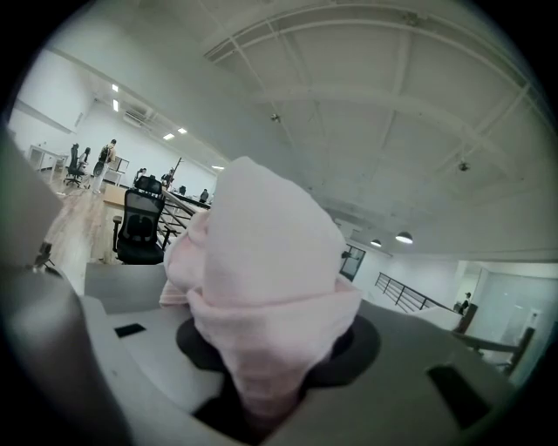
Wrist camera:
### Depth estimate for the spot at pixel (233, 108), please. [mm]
That's 1996 millimetres.

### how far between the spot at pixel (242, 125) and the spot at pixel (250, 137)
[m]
About 0.336 metres apart.

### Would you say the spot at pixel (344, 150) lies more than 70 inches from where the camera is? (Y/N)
Y

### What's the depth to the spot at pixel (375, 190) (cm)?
About 344.1 centimetres from the camera.

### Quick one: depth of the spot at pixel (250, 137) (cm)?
262.5 centimetres.

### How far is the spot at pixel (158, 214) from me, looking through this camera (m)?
Depth: 1.314 metres.

